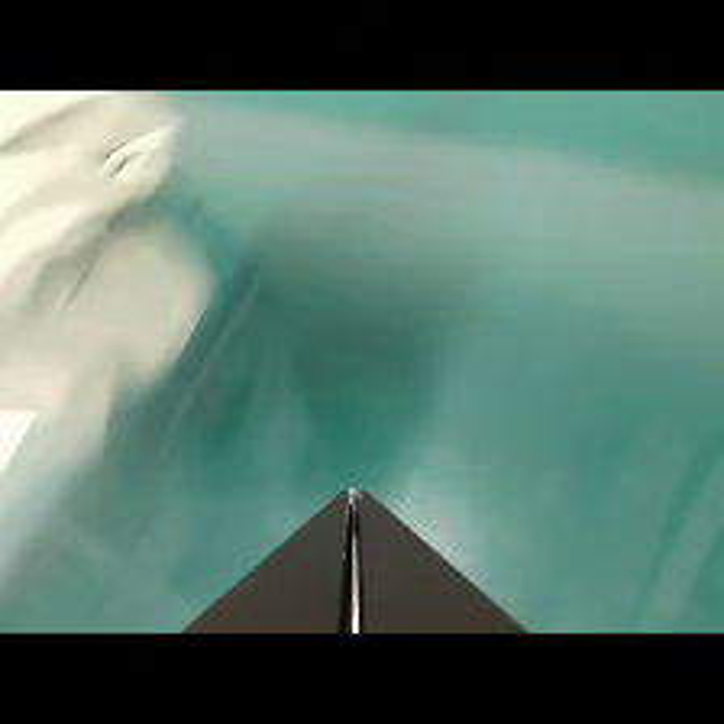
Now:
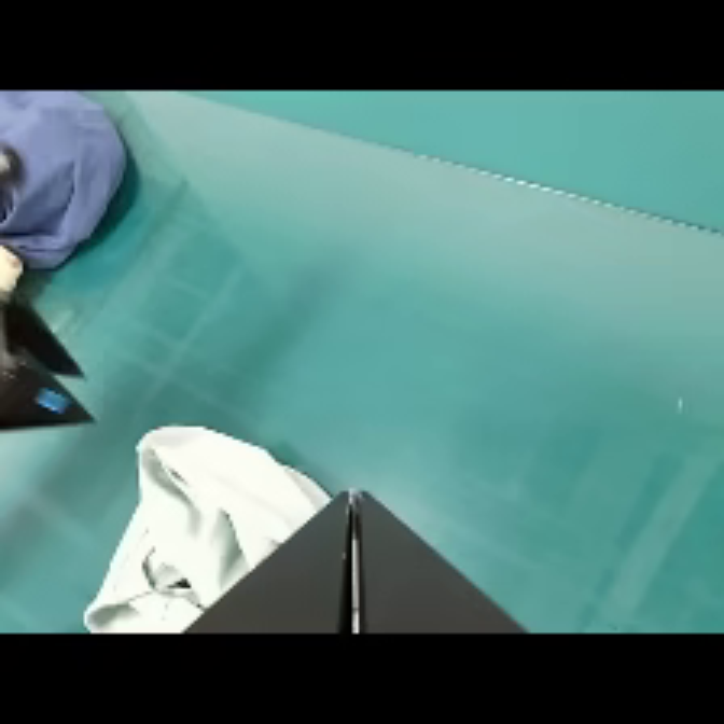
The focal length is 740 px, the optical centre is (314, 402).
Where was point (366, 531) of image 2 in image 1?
on the gripper
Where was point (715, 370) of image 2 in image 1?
out of view
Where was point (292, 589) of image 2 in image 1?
on the gripper
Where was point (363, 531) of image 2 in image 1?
on the gripper
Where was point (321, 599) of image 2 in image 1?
on the gripper
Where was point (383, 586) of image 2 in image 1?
on the gripper
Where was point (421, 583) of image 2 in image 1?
on the gripper
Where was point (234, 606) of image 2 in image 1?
on the gripper
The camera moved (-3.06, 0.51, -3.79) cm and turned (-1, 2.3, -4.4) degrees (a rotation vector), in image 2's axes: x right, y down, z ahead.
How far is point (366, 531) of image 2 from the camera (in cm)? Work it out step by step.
In image 1: it moves with the camera, so can't triangulate
Depth by eye ≈ 14.0 cm
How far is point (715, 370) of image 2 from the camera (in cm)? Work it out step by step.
In image 1: out of view, so can't triangulate
Depth by eye ≈ 55.1 cm
